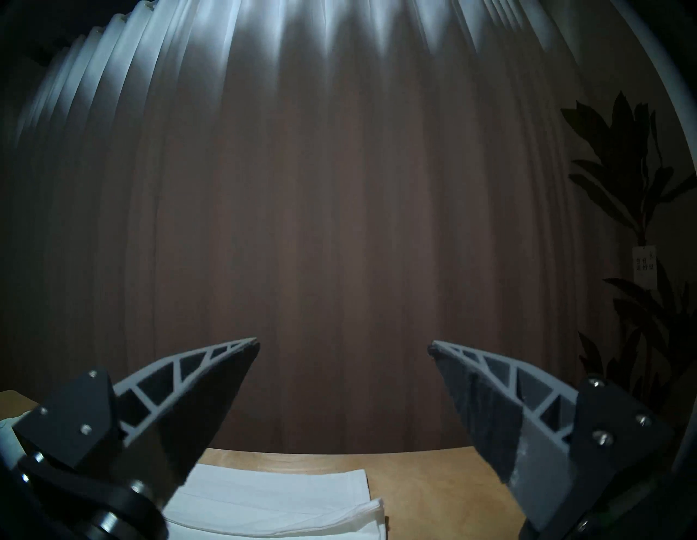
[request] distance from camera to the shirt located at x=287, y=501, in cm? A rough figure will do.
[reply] Maybe 26 centimetres.
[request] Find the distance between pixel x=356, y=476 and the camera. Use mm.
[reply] Roughly 303 millimetres from the viewpoint.
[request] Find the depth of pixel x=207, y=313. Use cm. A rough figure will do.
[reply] The depth is 89 centimetres.
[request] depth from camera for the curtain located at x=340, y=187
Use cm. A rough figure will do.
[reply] It's about 89 centimetres away.
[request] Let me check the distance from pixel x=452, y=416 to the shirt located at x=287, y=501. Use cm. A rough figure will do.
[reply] About 74 centimetres apart.
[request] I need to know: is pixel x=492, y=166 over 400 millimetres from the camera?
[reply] Yep
